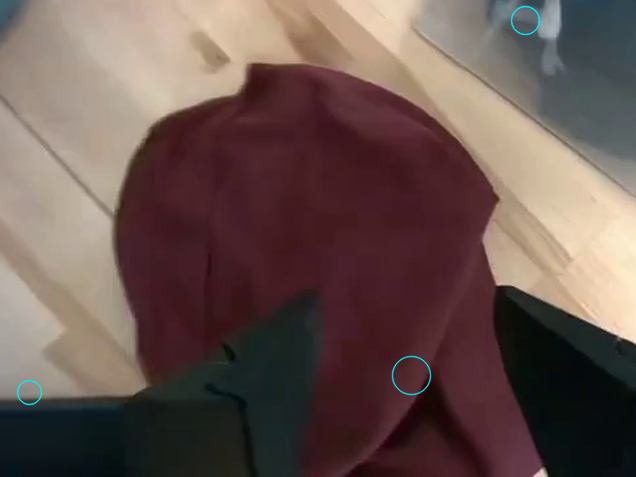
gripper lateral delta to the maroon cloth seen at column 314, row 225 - 3.7 centimeters left
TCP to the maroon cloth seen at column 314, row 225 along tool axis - 7.5 centimeters
